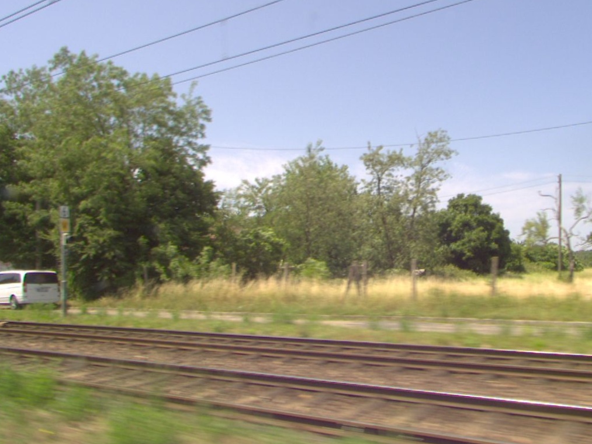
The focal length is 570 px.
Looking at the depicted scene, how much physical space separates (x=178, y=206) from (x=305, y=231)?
11.6 m

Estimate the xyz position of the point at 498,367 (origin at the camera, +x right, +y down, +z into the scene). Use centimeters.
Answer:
(281, 193, 759)

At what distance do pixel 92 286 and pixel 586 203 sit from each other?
99.9 feet

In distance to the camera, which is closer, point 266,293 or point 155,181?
point 266,293

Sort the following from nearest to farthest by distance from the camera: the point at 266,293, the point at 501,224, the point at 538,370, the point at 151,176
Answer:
the point at 538,370 → the point at 266,293 → the point at 151,176 → the point at 501,224

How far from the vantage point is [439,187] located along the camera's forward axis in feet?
165

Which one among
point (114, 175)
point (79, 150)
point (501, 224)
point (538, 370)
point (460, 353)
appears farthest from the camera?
point (501, 224)

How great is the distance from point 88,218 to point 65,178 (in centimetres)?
315

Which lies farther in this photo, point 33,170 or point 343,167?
point 343,167

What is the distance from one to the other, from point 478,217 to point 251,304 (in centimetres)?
5007

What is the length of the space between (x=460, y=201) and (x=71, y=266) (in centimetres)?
5100

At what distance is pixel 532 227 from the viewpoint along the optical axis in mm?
37064

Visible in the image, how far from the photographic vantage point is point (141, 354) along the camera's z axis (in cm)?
1101

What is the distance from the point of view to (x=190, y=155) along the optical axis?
32.5m

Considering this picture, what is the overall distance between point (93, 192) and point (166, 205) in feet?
11.8

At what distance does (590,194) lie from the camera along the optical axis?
35.8 metres

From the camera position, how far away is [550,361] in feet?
28.1

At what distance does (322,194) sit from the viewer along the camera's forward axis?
140 feet

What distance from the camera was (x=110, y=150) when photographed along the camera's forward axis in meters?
28.3

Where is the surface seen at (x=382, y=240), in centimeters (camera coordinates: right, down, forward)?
(770, 162, 5032)

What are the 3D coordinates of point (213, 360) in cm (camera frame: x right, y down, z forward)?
(-140, 228, 993)

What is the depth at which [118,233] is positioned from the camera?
1177 inches

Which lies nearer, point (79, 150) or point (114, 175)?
point (79, 150)
